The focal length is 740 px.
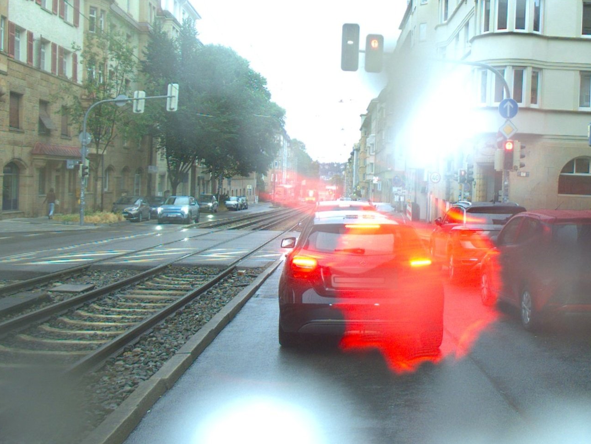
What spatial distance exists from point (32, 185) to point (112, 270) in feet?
86.4

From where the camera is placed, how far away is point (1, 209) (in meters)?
37.1

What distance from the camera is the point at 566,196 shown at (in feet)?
110

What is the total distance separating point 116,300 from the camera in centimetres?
1219

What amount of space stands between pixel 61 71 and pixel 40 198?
7.39 meters

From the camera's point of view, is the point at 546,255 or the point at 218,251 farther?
the point at 218,251

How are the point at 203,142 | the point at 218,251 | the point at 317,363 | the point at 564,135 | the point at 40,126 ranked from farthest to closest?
the point at 203,142
the point at 40,126
the point at 564,135
the point at 218,251
the point at 317,363

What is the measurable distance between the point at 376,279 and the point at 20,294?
7.26 meters

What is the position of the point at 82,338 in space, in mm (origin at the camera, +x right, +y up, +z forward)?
(-2529, -1313, 9158)

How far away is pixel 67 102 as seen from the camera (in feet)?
149

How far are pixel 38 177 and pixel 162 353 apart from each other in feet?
118

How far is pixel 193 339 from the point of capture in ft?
27.0

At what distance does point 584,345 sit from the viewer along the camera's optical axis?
844cm

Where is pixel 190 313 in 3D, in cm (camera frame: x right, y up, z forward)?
(-146, -122, 1065)

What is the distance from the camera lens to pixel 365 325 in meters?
7.45

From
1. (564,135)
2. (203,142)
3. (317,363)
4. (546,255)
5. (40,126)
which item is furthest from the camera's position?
(203,142)

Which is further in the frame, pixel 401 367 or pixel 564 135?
pixel 564 135

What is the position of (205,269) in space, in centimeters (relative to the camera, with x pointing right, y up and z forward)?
(-200, -102, 1695)

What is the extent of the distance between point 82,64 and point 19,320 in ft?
109

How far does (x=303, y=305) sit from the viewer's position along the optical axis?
7544 mm

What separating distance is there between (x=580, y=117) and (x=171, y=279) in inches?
955

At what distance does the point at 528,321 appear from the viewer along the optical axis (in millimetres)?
9253

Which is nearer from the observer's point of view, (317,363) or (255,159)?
(317,363)
